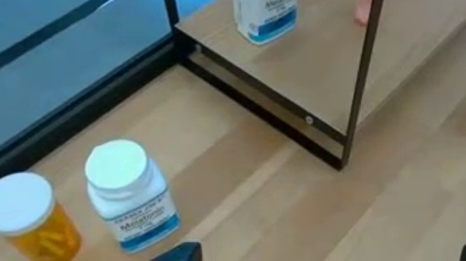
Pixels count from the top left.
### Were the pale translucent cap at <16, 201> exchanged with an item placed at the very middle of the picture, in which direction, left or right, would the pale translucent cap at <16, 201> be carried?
Right

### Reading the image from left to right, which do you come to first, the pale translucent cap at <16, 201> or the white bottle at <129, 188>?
The pale translucent cap

